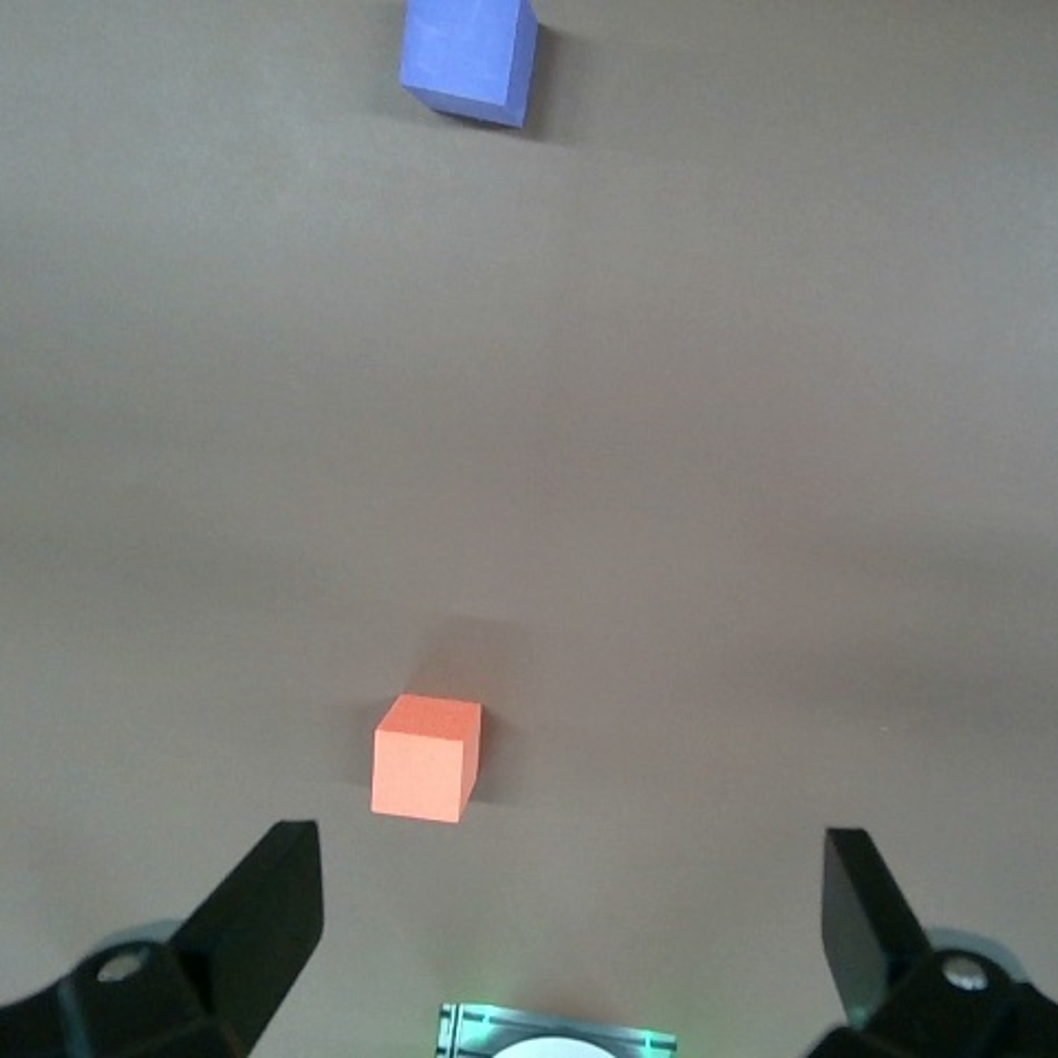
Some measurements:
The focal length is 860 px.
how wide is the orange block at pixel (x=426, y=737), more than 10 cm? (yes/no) no
